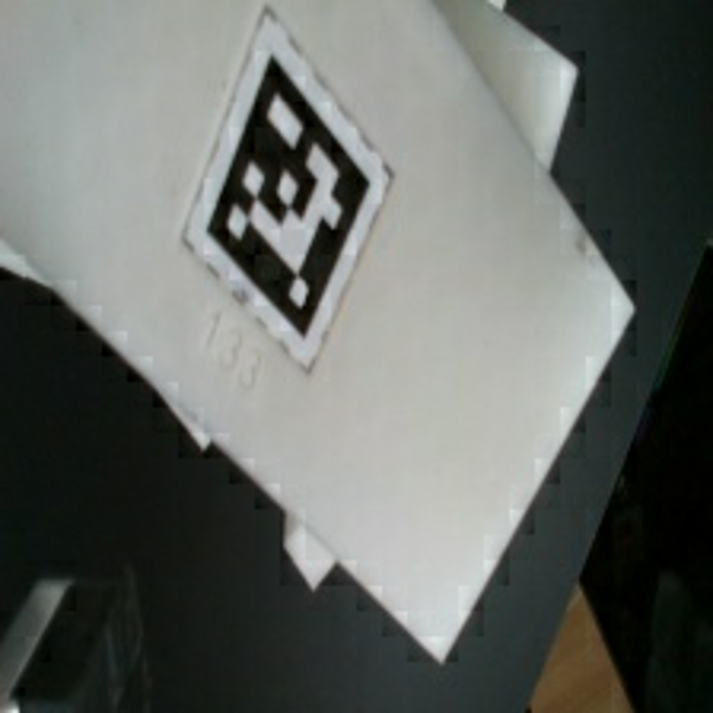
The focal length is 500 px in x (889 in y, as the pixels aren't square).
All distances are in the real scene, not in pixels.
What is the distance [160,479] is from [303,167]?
232 millimetres

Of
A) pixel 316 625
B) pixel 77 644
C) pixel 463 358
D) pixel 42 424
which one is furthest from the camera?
pixel 316 625

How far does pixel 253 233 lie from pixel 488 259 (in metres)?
0.040

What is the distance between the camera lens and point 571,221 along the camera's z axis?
0.088 metres

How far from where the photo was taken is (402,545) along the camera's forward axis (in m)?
0.100

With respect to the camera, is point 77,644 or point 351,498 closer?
point 77,644

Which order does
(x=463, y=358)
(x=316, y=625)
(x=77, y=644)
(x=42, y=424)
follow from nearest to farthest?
(x=77, y=644), (x=463, y=358), (x=42, y=424), (x=316, y=625)

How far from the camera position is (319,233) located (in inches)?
3.27

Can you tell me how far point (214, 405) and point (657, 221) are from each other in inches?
10.82

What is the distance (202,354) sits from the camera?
0.277 feet

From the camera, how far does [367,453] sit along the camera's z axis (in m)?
0.094

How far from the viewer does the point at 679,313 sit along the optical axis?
0.297 metres

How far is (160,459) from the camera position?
0.277 m

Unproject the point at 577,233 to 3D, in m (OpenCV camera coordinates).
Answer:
(0.038, -0.012, 0.089)

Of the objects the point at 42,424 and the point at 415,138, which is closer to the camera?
the point at 415,138

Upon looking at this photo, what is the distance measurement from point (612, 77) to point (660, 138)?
0.119ft

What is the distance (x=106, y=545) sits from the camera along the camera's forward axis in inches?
11.24

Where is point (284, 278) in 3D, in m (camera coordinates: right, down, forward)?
(-0.013, -0.007, 0.084)

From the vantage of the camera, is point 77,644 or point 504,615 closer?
point 77,644

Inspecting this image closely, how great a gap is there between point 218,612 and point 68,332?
125 millimetres

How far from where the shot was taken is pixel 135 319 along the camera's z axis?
81 mm

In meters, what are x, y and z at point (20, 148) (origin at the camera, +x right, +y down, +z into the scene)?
(-0.049, -0.016, 0.072)

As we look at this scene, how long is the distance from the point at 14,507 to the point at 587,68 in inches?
12.90
